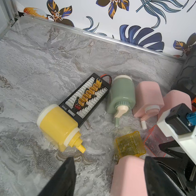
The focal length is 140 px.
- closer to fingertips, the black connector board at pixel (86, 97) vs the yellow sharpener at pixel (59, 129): yellow sharpener
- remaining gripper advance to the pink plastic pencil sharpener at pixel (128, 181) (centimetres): 6.9
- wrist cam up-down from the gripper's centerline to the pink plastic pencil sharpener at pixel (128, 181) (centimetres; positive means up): -13.6
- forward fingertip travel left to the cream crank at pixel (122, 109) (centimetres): 18.4
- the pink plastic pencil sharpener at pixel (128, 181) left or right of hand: right
